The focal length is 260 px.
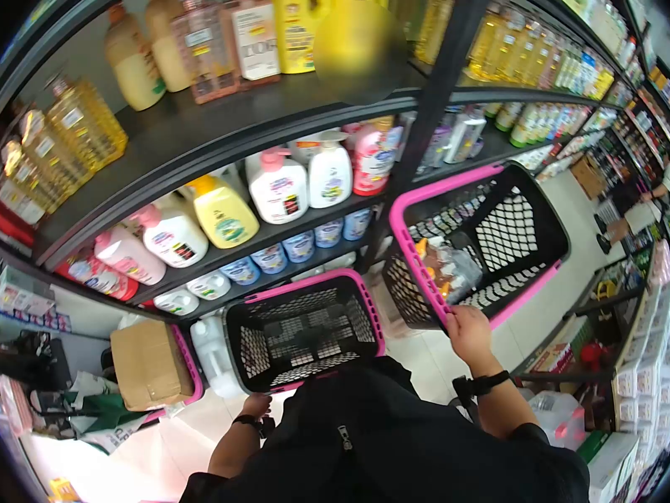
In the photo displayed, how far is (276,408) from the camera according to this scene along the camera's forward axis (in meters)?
0.642

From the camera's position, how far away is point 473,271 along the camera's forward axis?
950 mm

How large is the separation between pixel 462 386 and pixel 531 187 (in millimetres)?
663

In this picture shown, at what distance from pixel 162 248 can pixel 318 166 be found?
380 mm

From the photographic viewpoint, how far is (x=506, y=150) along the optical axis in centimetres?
81.8

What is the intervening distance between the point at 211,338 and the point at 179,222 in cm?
59.7

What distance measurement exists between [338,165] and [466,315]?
0.405 m

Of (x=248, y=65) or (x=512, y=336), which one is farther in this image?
(x=512, y=336)

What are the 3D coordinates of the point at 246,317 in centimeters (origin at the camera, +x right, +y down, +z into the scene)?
(-38.0, 28.2, 103.3)

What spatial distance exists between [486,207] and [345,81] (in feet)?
2.350

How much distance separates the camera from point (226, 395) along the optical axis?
793mm

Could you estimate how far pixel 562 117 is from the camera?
0.690 metres

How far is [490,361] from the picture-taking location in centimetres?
38.0

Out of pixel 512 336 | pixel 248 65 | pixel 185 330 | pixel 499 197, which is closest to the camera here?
pixel 248 65

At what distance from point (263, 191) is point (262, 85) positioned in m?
0.216

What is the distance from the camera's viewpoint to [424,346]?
52.42 inches

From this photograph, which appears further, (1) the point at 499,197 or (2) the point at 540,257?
(1) the point at 499,197

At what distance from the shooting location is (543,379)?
1.005m

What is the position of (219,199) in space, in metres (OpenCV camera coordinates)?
(-0.222, -0.098, 0.451)

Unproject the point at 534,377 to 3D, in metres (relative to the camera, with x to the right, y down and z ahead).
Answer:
(1.162, 0.753, 1.043)

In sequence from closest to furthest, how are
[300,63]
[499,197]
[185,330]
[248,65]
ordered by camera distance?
1. [248,65]
2. [300,63]
3. [499,197]
4. [185,330]

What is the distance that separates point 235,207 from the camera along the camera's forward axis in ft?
1.623
